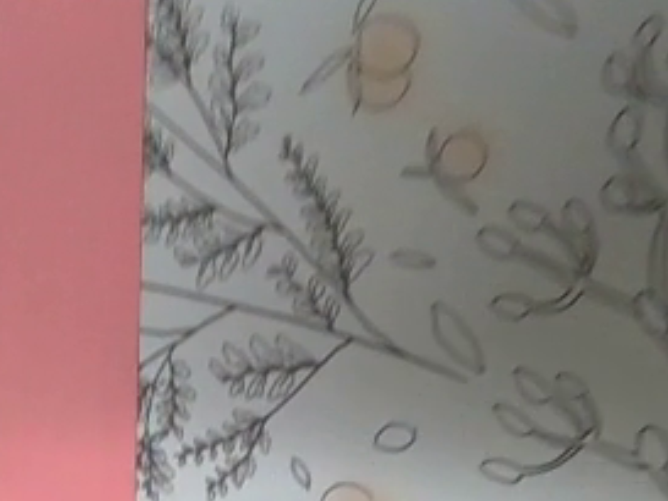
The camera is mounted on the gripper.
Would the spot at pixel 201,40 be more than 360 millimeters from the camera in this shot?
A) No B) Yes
A)
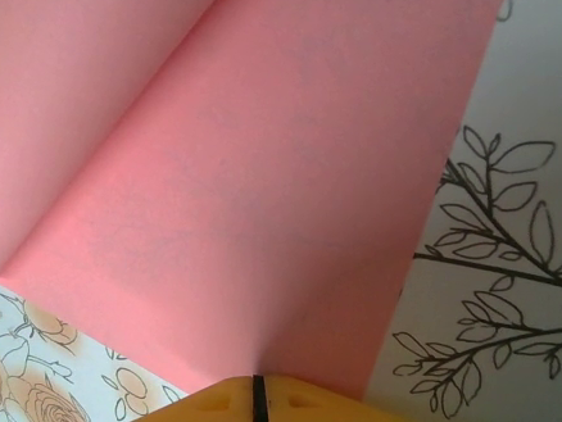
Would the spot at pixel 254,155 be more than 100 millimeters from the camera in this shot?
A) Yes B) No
B)
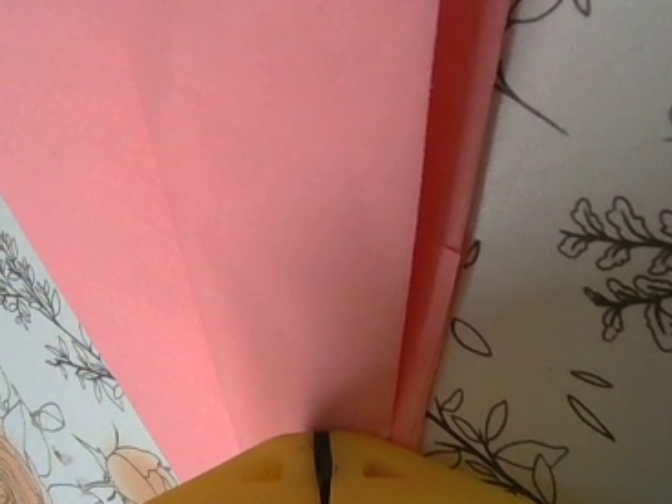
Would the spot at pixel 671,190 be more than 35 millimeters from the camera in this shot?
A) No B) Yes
B)
